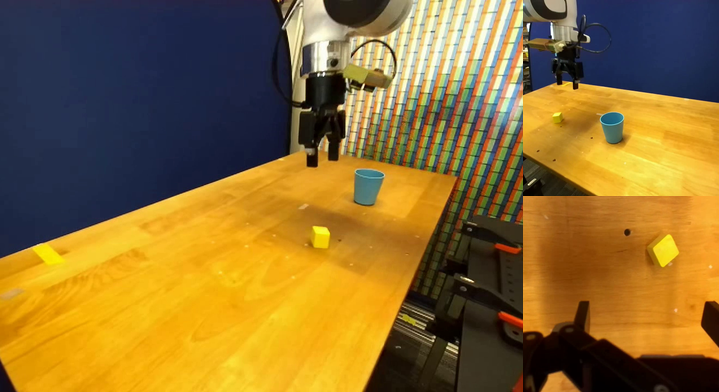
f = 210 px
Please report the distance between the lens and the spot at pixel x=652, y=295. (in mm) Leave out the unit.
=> 312
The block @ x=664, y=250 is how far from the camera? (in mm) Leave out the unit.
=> 272
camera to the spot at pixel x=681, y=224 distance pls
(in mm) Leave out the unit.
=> 296
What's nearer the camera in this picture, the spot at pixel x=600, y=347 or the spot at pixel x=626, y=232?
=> spot at pixel x=600, y=347
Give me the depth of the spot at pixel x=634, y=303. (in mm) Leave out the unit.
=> 311
